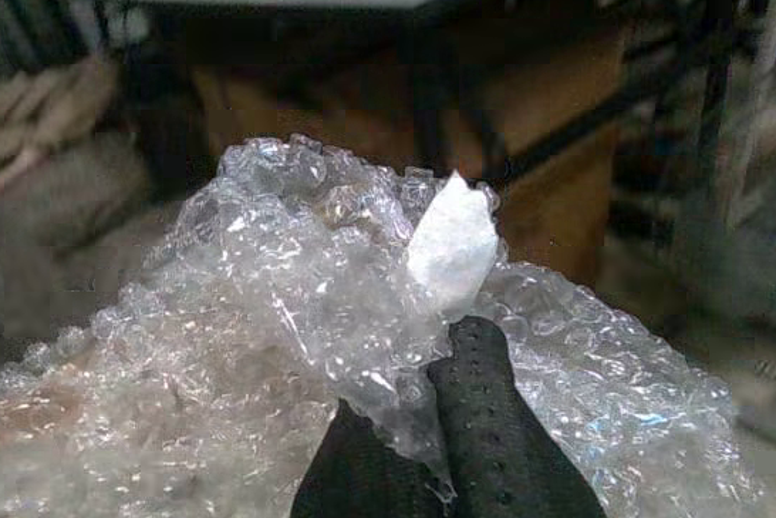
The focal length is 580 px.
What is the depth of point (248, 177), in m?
0.100
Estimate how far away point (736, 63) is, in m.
0.995
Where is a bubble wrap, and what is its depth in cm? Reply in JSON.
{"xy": [151, 439], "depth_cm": 10.6}
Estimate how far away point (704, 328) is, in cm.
98.3
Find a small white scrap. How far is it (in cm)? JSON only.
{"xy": [451, 251], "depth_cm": 8.3}
